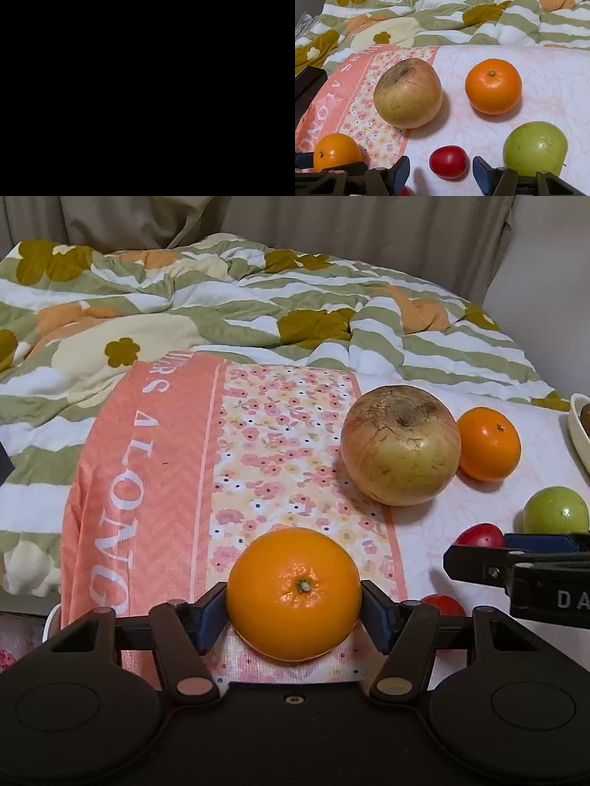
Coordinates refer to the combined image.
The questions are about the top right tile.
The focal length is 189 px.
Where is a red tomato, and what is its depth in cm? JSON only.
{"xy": [449, 161], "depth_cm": 15.6}
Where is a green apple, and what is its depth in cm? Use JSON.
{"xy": [535, 148], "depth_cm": 12.1}
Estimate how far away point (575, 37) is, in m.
0.454
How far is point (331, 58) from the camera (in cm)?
69.1
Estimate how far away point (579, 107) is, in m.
0.169
